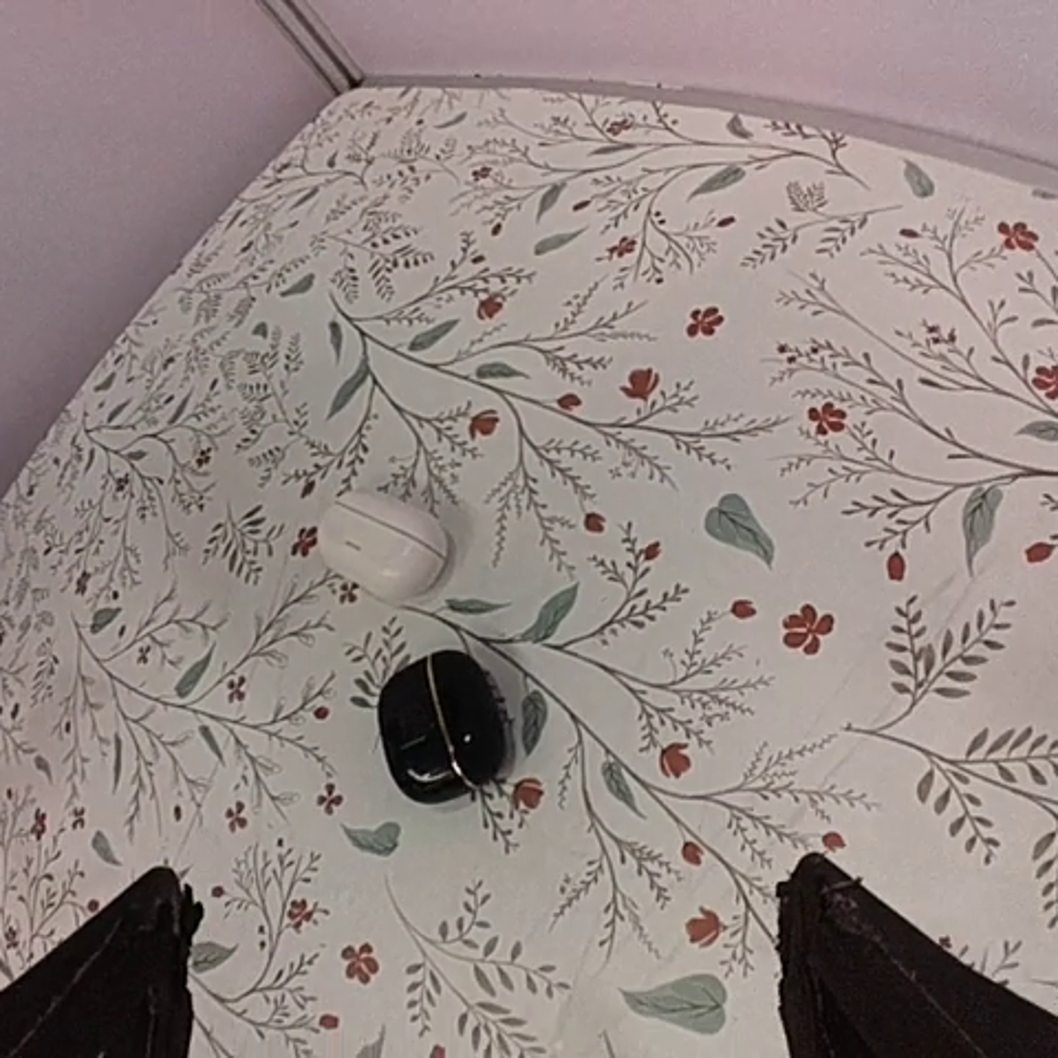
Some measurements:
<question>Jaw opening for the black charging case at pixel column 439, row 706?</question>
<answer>43 millimetres</answer>
